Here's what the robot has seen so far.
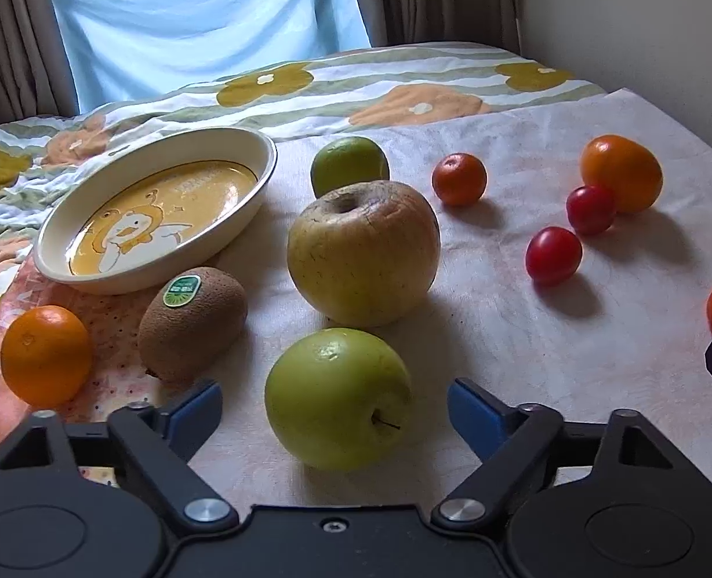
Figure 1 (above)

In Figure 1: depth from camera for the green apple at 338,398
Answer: 14.0 cm
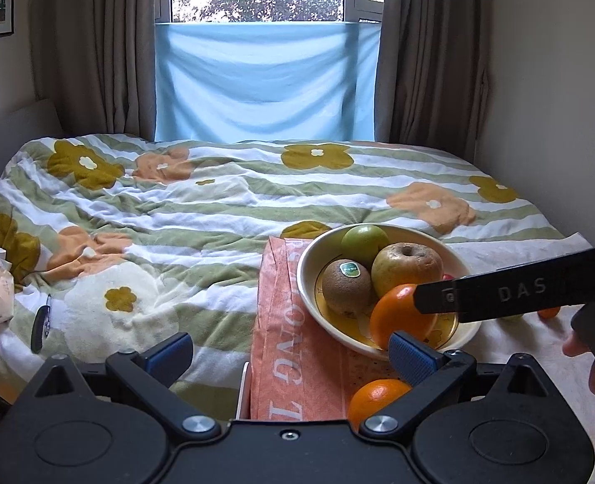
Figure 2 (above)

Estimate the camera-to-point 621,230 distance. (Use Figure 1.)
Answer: 24.5 cm
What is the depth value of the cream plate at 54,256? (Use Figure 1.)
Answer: 26.7 cm
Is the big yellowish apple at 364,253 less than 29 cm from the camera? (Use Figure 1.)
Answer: yep
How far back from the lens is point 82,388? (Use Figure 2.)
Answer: 6.5 cm
